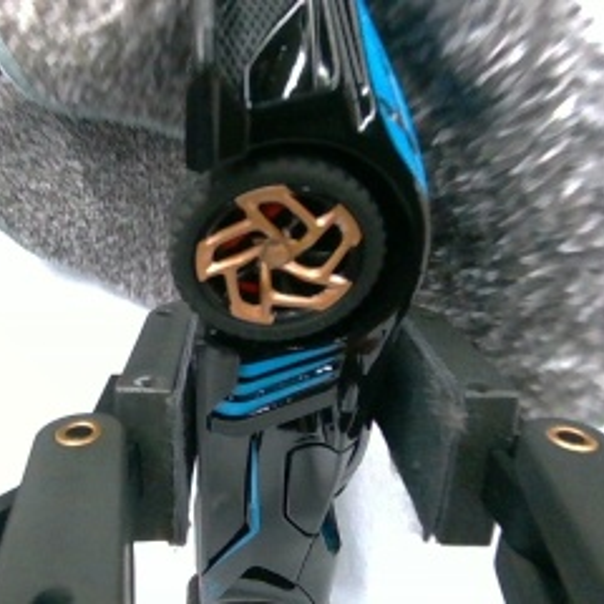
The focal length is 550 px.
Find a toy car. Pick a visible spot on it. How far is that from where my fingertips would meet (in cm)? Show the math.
Where the fingertips would meet: at (279, 333), depth ≈ 11.2 cm
Toy car: at (300, 240), depth ≈ 7.0 cm
Ahead = object depth − fingertip depth = 7.0 − 11.2 = -4.2 cm
Right of the fingertips ≈ -0.1 cm
Down from the fingertips ≈ -1.4 cm
Total distance = √(ahead² + right² + down²) = √((-4.2)² + (-0.1)² + (-1.4)²) = 4.4 cm
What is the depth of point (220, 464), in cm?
8.6
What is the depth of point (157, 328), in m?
0.085
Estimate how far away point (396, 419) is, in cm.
8.6
